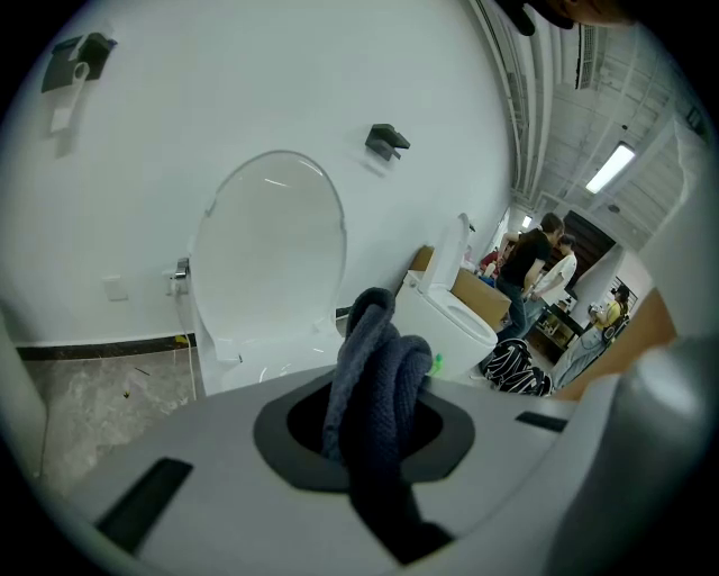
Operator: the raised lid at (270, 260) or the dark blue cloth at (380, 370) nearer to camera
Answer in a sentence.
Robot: Of the raised lid at (270, 260) and the dark blue cloth at (380, 370), the one in front from the camera's view is the dark blue cloth.
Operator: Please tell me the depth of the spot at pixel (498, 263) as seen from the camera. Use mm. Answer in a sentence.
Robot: The spot at pixel (498, 263) appears at a camera distance of 1160 mm.
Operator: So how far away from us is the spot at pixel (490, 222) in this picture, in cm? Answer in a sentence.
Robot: Seen from the camera, the spot at pixel (490, 222) lies at a depth of 253.6 cm.
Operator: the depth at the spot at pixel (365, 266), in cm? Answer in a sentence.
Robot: From the lens, the spot at pixel (365, 266) is about 105.8 cm away.
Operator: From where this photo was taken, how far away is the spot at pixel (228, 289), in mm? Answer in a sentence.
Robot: Measured from the camera, the spot at pixel (228, 289) is 285 mm away.
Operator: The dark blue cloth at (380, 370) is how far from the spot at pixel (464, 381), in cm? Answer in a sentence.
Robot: The spot at pixel (464, 381) and the dark blue cloth at (380, 370) are 143.1 cm apart.
